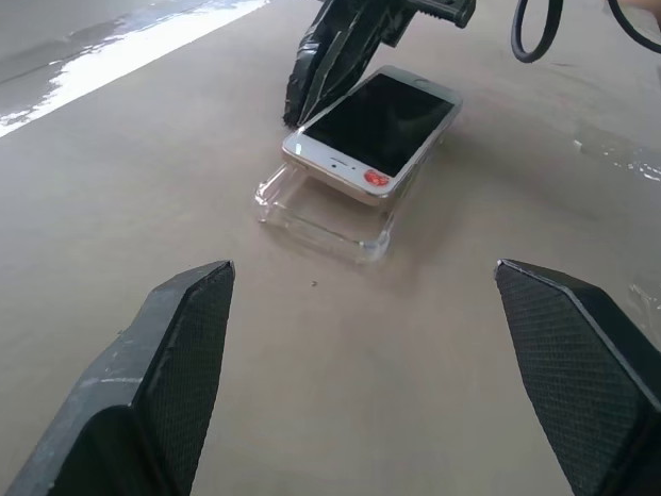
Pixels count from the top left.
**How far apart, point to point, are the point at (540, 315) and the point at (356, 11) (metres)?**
about 0.178 m

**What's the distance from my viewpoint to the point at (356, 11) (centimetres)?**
about 20.2 cm

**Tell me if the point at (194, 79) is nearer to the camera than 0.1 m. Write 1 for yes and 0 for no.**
0

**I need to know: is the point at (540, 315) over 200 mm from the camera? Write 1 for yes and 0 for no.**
0

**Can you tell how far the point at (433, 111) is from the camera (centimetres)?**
about 22.3 cm

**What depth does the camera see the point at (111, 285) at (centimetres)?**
about 14.2 cm

